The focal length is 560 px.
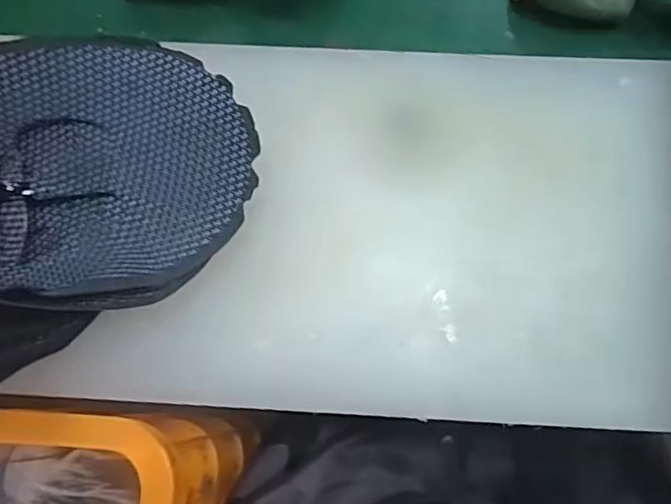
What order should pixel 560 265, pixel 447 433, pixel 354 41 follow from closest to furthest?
pixel 560 265
pixel 354 41
pixel 447 433

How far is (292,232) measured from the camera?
0.358m

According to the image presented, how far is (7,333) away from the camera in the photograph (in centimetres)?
32.4

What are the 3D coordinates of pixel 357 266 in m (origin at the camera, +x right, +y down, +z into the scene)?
(0.015, 0.008, 0.353)

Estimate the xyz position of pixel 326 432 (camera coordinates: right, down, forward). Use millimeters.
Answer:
(-5, 139, 458)

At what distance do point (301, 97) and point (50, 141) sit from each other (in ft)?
0.525

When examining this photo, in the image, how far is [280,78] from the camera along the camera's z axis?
1.165 ft

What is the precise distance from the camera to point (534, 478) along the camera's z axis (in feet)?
1.469

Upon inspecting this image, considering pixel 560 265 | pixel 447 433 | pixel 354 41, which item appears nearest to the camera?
pixel 560 265

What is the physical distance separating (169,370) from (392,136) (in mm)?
199

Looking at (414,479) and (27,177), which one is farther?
(414,479)

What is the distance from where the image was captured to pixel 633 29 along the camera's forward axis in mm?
425

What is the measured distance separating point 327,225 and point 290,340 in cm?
7.4

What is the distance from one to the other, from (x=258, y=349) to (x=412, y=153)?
15.8cm

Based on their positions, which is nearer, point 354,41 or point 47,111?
point 47,111

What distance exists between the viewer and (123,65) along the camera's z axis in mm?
347

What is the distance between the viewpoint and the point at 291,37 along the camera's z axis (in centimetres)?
44.4

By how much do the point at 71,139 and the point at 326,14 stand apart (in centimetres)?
21.6

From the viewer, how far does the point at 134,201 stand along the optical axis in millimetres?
352

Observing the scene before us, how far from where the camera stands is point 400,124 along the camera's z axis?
364 mm

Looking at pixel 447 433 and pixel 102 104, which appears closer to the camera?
pixel 102 104

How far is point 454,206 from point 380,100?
8.7 centimetres

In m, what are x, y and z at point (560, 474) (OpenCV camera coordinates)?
(0.177, 0.171, 0.440)
